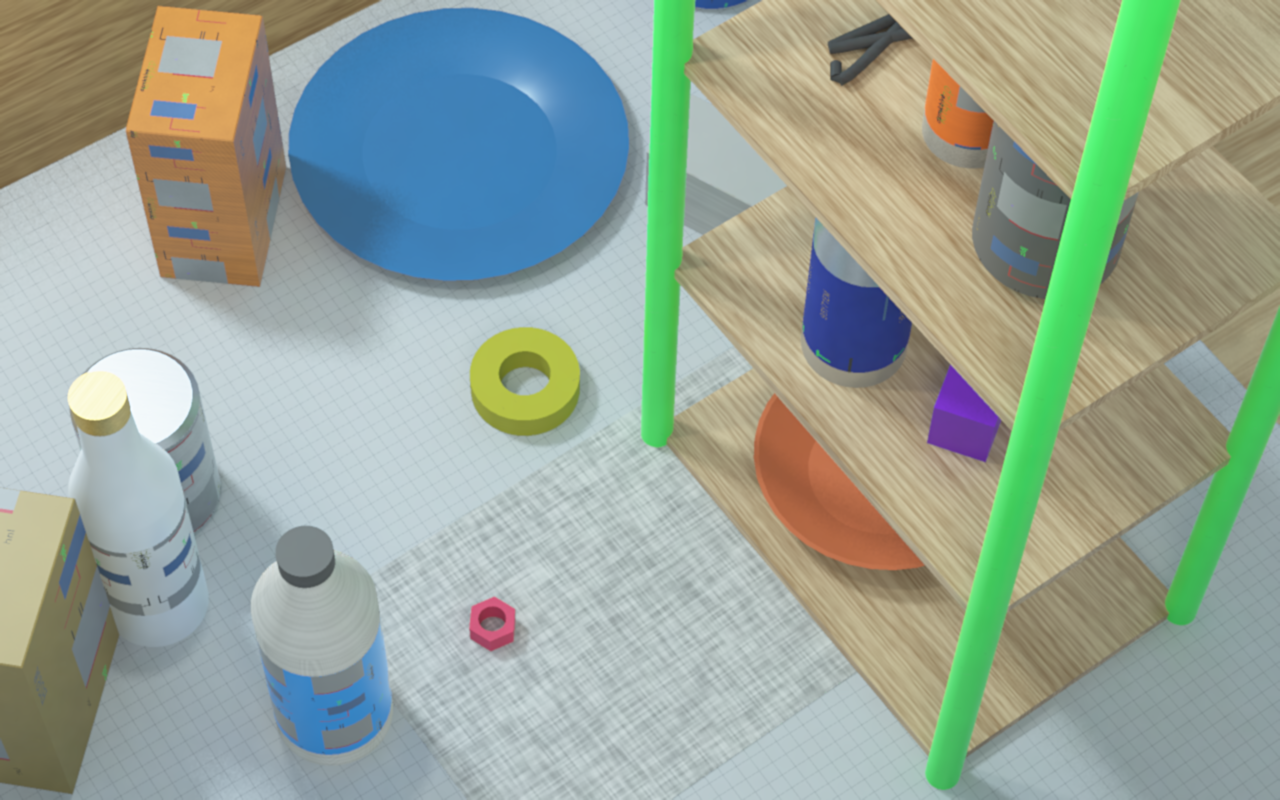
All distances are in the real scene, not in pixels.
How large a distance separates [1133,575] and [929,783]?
183 mm

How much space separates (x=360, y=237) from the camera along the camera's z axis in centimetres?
172.8

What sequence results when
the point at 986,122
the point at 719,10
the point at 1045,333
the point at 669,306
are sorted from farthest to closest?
the point at 719,10, the point at 669,306, the point at 986,122, the point at 1045,333

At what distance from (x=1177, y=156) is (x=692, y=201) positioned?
2.143 feet

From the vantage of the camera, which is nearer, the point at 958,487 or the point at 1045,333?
the point at 1045,333

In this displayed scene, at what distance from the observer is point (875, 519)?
162.8 centimetres

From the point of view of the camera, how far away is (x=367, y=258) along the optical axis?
5.634ft

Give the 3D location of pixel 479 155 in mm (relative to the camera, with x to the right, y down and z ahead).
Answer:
(-105, -159, 1776)

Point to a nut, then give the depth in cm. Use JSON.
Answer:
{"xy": [488, 611], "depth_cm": 159.6}

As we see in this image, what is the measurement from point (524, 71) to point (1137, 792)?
62.4cm

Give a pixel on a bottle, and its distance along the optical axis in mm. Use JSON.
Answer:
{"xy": [134, 518], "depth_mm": 1468}

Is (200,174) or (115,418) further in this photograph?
(200,174)

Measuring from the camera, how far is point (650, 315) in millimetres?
1546

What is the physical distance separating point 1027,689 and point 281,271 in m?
0.539

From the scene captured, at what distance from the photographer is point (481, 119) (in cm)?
179.1

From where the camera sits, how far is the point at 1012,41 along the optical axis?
1.130 metres

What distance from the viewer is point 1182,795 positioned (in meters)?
1.551

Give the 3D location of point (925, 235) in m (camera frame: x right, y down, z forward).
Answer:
(0.136, -0.078, 1.299)

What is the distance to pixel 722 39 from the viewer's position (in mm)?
1360
